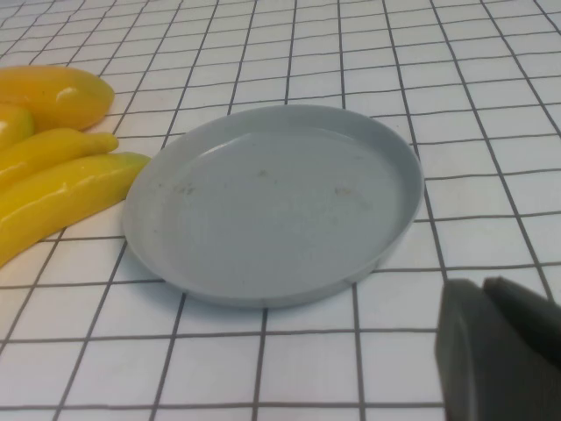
Prompt: Compare the depth of pixel (226, 369) and pixel (239, 146). Which is farther?
Response: pixel (239, 146)

Prompt: Give me the range from the camera to pixel (74, 126). Answer in centimeters. Digits only.
Response: 43.0

Prompt: Which one's further back, pixel (286, 128) or pixel (469, 349)?
Response: pixel (286, 128)

Prompt: I'd like the distance from the camera to pixel (28, 112). Answer in centimeters. Digits only.
Response: 41.4

Prompt: Distance of pixel (158, 298) from the lens (centimeters)? Digits only.
Response: 29.8

